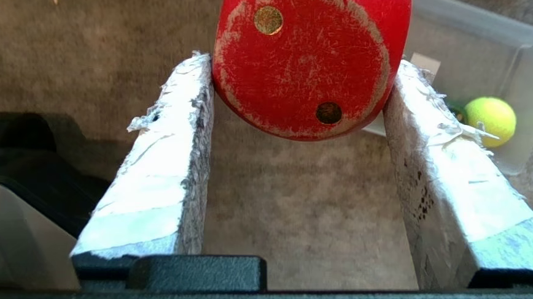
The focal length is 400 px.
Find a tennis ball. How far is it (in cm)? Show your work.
Position in the image: (487, 109)
Edges: (477, 99), (508, 140)
Span in the image = sqrt((508 - 477)^2 + (140 - 99)^2) = 51 px
True span: about 6.3 cm
Distance = focal length * true span / span in the image = 400 * 6.3 / 51 = 49.4 cm
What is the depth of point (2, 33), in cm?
54.4
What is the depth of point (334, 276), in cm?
59.8
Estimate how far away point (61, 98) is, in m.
0.559
